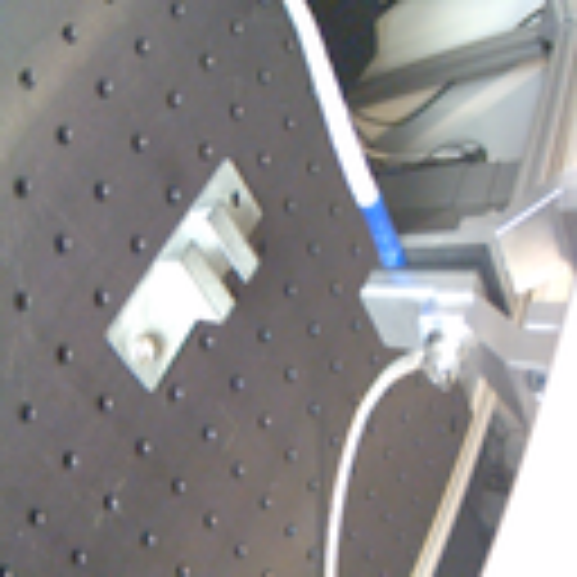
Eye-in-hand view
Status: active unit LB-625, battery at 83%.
Q1. Which one is less deep in the scene, pixel 462,453 or pixel 511,151?
A1. It looks like pixel 462,453 is nearer.

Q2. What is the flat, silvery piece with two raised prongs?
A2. It is a metal bracket or fixture.

Q3. In this picture, how far from the camera is the small metal bracket fixture at 191,272 in centimeters?
A3. It's 19.3cm away.

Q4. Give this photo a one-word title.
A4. Workbench

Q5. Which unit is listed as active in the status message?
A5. Unit LB-625

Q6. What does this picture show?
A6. A metal bracket sits on a dark surface dotted with rows of holes, next to white cables and a metal clamp assembly.

